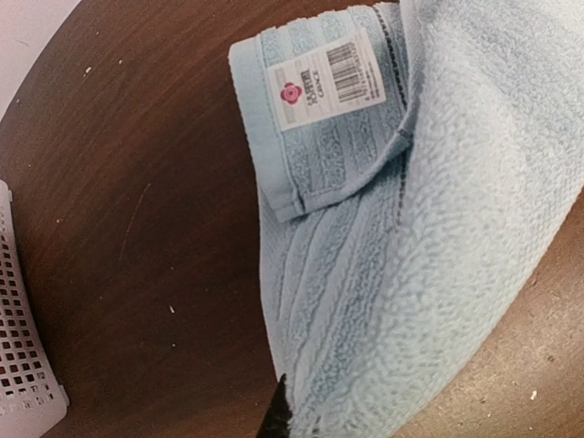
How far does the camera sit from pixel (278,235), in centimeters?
Approximately 13 cm.
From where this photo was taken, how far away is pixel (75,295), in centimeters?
19 cm or so.
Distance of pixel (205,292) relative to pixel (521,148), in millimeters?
Best guess: 151 mm.
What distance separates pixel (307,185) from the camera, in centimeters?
It's roughly 11 cm from the lens.
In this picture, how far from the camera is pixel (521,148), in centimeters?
Roughly 6 cm.
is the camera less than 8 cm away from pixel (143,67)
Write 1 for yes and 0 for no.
0
